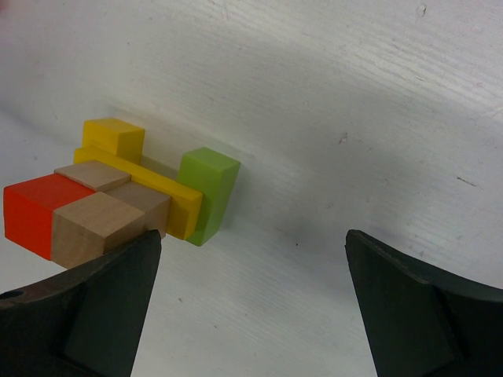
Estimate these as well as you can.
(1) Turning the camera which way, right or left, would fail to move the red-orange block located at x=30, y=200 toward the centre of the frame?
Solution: Right.
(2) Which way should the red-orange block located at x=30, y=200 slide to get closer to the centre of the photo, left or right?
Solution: Right.
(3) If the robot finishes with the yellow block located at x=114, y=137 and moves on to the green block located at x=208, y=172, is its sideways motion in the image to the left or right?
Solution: Right.
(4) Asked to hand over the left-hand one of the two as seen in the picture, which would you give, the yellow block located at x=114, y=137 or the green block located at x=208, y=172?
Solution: The yellow block.
